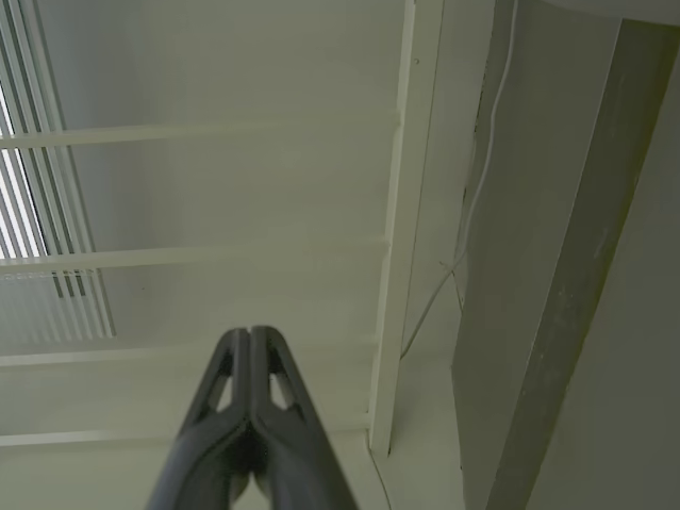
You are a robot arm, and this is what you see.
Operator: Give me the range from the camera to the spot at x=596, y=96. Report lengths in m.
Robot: Depth: 0.634 m.
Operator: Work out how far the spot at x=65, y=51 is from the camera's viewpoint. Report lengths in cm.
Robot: The spot at x=65, y=51 sits about 78.7 cm away.
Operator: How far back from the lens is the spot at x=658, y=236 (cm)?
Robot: Roughly 65.7 cm.
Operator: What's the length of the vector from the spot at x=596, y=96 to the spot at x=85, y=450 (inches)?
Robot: Best guess: 38.4 in.
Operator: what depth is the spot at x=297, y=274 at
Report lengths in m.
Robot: Somewhere near 1.051 m.
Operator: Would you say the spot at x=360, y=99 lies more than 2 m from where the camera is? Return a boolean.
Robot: False
